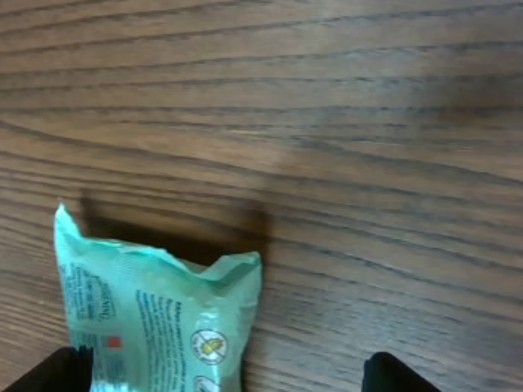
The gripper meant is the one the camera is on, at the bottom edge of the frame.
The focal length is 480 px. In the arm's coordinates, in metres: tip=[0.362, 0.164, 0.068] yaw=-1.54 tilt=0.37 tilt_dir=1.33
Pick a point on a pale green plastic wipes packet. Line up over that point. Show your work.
Pale green plastic wipes packet: pixel (159, 311)
Spot straight below the gripper: (308, 235)
Gap right in the picture ~ -0.042 m
Gap up in the picture ~ -0.023 m
Picture right, in the arm's axes = (cos(yaw), sin(yaw)) = (cos(-1.54), sin(-1.54)) = (0.031, -1.000)
Picture up, in the arm's axes = (-sin(yaw), cos(yaw)) = (1.000, 0.031)
Move = gap right * picture right + gap up * picture up = -0.042 * (0.031, -1.000) + (-0.023) * (1.000, 0.031) = (-0.024, 0.041) m
Goal = tip + move = (0.362, 0.164) + (-0.024, 0.041) = (0.338, 0.205) m
Distance to move = sqrt((-0.024)**2 + 0.041**2) = 0.048 m
Lined up already (within 0.02 m)? 0.048 >= 0.02, so no
